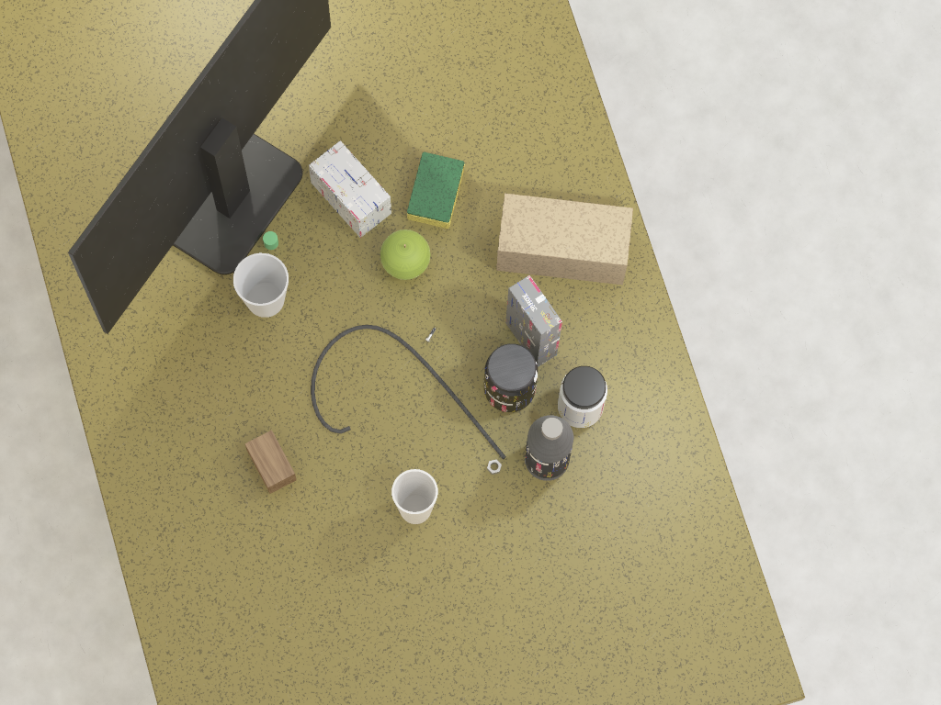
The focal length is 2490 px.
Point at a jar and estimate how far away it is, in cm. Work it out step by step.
Position in the image: (510, 377)
Endpoints: (484, 376), (535, 379)
Apparent span = sqrt((535 - 484)^2 + (379 - 376)^2) = 51 px
Physical span: about 7.6 cm
Distance = focal length * physical span / apparent span = 2490 * 7.6 / 51 = 371.1 cm
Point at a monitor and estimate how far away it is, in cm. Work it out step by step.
Position in the image: (205, 163)
Endpoints: (102, 328), (330, 19)
Apparent span = sqrt((330 - 102)^2 + (328 - 19)^2) = 384 px
Physical span: about 59.9 cm
Distance = focal length * physical span / apparent span = 2490 * 59.9 / 384 = 388.4 cm
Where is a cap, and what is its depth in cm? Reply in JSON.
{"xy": [270, 240], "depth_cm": 382.0}
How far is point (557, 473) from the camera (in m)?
3.707
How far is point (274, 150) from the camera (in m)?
3.877
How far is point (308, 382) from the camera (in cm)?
378.1
